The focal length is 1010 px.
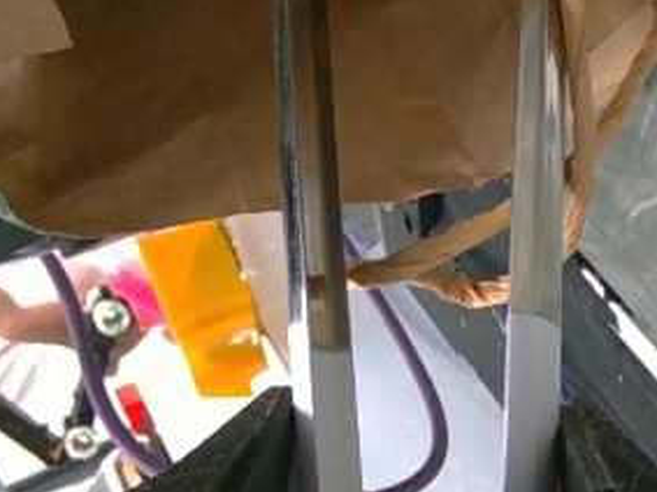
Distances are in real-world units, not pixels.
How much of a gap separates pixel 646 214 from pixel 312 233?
5.33 inches

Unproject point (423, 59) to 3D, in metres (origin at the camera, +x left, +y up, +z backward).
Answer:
(-0.019, 0.037, -0.199)

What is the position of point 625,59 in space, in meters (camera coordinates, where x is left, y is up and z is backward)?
(-0.058, 0.036, -0.191)

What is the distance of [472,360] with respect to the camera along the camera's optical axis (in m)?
0.405

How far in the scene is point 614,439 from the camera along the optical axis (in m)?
0.115

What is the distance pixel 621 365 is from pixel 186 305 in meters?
0.699

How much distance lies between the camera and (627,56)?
0.626 feet

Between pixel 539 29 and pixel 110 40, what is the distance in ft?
0.353

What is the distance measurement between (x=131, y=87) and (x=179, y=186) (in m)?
0.022

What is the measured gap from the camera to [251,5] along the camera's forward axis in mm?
211

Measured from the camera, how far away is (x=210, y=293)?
3.147ft

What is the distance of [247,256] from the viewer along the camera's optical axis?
2.953ft

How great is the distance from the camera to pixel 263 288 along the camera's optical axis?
2.893 feet

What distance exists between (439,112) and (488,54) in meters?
0.015

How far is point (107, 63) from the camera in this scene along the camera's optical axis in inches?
8.40

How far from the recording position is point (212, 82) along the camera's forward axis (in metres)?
0.213

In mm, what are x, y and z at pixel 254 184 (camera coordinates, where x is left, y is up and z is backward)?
(15, 13, -221)

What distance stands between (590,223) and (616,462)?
177 mm
